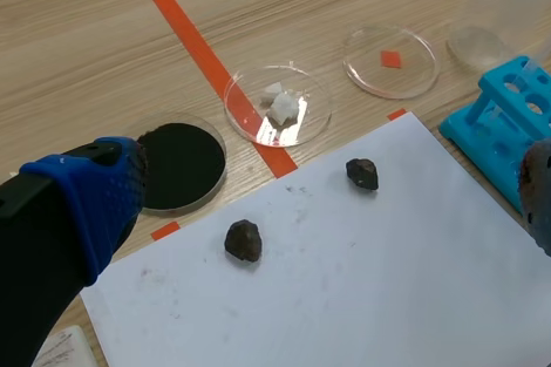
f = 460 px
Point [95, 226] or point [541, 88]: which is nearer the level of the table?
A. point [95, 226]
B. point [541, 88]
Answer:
B. point [541, 88]
